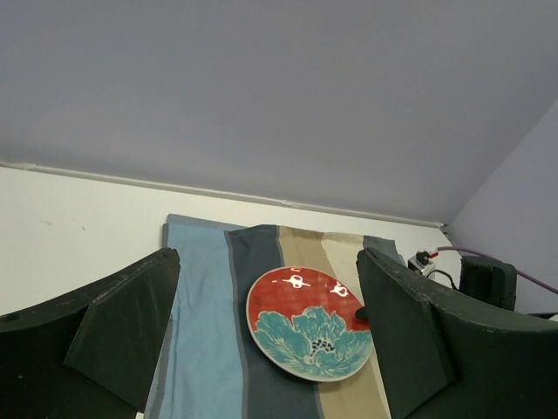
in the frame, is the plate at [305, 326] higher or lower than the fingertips lower
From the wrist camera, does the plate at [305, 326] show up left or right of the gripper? right
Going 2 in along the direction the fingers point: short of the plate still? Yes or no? yes
